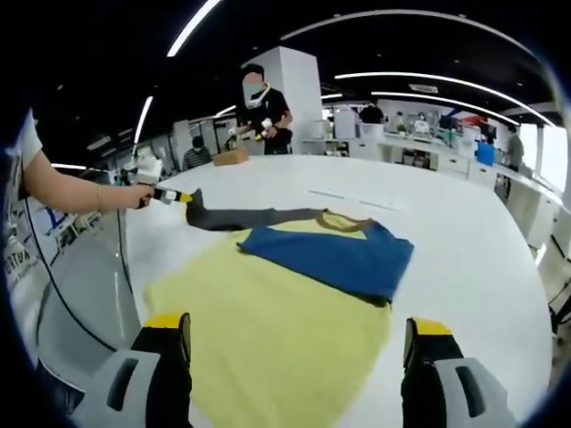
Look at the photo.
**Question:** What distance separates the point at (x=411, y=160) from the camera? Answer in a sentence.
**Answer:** The point at (x=411, y=160) appears at a camera distance of 13 feet.

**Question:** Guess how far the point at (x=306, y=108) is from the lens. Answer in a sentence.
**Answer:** The camera is separated from the point at (x=306, y=108) by 9 feet.

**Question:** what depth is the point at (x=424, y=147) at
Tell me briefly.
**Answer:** The scene depth at the point at (x=424, y=147) is 6 feet.

